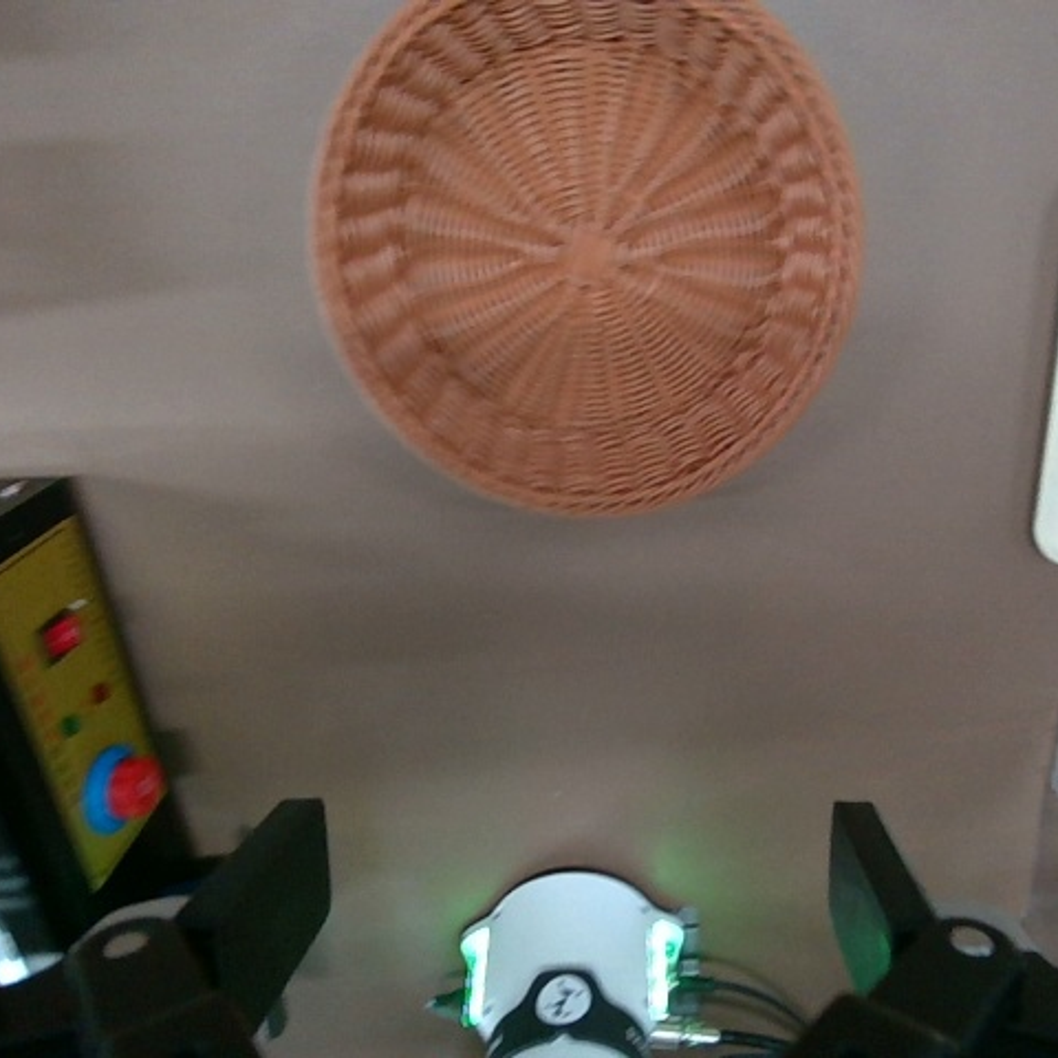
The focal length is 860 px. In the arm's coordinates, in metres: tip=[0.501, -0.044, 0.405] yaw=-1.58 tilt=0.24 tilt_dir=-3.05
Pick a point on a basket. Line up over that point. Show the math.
Basket: at (587, 203)
Where the gripper would land: (608, 373)
Error right in the image ≈ -0.009 m
Error up in the image ≈ 0.098 m
Image right, in the arm's axes = (cos(yaw), sin(yaw)) = (cos(-1.58), sin(-1.58)) = (-0.009, -1.000)
Image up, in the arm's axes = (-sin(yaw), cos(yaw)) = (1.000, -0.009)
Move = error right * image right + error up * image up = -0.009 * (-0.009, -1.000) + 0.098 * (1.000, -0.009) = (0.098, 0.008) m
Target = tip + move = (0.501, -0.044) + (0.098, 0.008) = (0.599, -0.036) m
Length of the move = sqrt(0.098^2 + 0.008^2) = 0.098 m
Lined up to begin with (within 0.02 m)? 0.098 >= 0.02, so no
